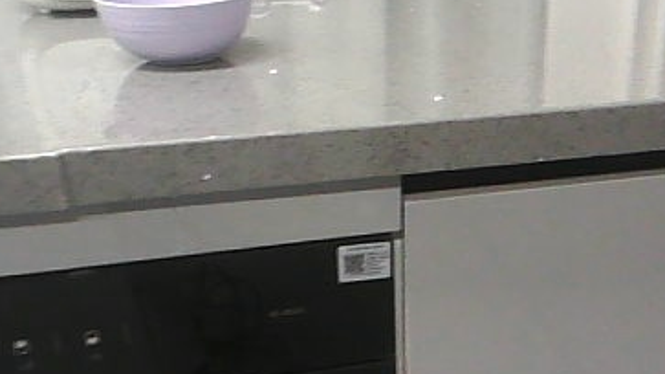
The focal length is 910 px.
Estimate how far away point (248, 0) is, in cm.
78.9
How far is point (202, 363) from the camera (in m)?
0.69
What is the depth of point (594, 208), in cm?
70.0
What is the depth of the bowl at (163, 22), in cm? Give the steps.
Real span ≈ 11.6 cm
Edges: (104, 25), (247, 18)
Apparent span = √((247 − 104)² + (25 − 18)²) = 143 px
Depth = focal length × real span / apparent span = 910 × 11.6 / 143 = 73.8 cm
